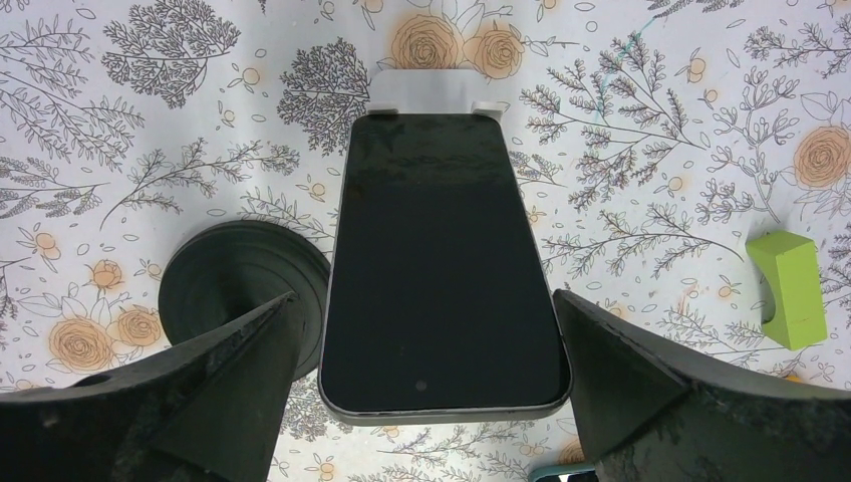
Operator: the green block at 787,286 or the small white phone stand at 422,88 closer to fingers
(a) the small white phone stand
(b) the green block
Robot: a
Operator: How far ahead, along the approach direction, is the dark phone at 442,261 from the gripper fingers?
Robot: 0.6cm
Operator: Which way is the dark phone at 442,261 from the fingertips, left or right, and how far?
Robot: right 0.5cm
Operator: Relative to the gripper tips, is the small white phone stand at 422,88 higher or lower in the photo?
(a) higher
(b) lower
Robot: a
